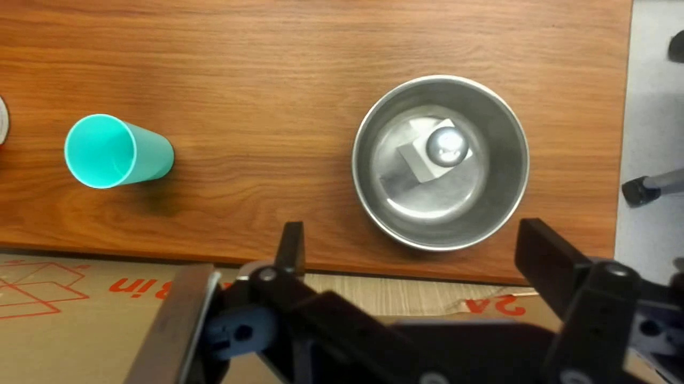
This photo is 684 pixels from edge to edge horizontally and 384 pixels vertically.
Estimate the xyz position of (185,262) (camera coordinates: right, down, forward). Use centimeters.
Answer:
(-13.9, 6.1, 34.4)

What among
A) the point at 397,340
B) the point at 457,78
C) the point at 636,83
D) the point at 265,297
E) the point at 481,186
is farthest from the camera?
the point at 636,83

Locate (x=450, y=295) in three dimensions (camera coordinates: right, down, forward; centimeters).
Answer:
(8.3, 7.9, 30.3)

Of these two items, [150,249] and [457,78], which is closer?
[457,78]

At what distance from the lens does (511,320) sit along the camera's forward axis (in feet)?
0.324

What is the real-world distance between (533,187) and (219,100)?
264 millimetres

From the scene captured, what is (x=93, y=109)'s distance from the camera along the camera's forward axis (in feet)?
1.074

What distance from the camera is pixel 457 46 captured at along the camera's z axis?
31.3cm

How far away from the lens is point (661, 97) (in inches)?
41.75

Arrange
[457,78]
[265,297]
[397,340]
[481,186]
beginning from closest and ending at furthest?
1. [397,340]
2. [265,297]
3. [457,78]
4. [481,186]

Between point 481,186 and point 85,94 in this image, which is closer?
point 481,186

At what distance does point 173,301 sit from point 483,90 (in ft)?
0.767

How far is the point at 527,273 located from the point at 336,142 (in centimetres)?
19.8

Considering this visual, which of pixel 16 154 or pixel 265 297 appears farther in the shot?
pixel 16 154

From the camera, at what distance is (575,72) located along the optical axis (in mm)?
310

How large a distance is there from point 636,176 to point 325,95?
3.642 feet

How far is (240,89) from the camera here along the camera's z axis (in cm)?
32.1

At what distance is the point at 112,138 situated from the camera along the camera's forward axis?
294mm

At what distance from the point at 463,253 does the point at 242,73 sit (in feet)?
0.760

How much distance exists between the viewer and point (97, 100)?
0.327 meters

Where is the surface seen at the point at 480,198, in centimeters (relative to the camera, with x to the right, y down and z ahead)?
(10.6, 0.4, 30.4)

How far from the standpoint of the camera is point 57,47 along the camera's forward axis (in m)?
0.327

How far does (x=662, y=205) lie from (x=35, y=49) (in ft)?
4.462
